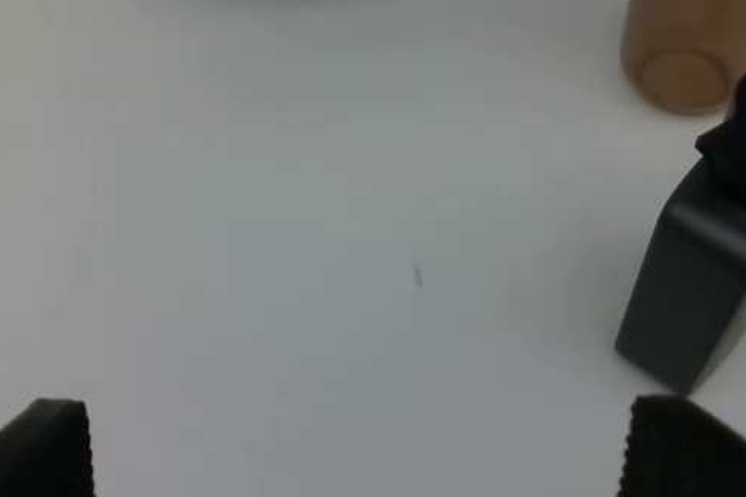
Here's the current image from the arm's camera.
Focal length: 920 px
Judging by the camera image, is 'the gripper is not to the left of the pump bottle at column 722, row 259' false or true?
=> False.
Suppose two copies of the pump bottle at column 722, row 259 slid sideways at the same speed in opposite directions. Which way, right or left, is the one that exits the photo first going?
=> Right.
